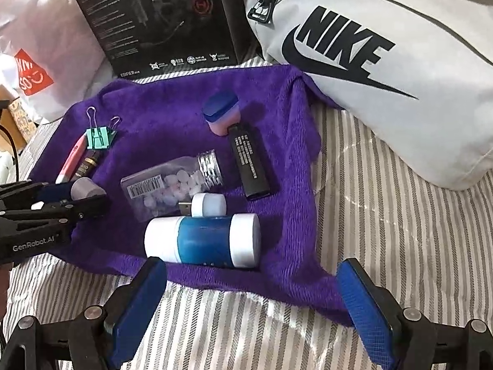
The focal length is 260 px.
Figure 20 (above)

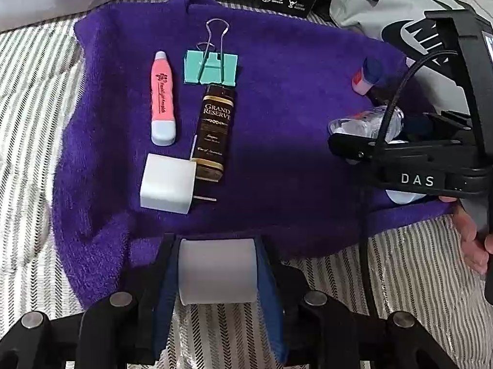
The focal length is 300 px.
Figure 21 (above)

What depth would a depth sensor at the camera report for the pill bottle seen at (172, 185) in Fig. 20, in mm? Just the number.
190
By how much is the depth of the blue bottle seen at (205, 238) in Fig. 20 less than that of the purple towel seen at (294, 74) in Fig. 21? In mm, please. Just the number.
111
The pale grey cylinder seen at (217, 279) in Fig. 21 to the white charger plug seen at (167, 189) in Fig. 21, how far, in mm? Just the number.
68
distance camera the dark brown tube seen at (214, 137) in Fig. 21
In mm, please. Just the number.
199
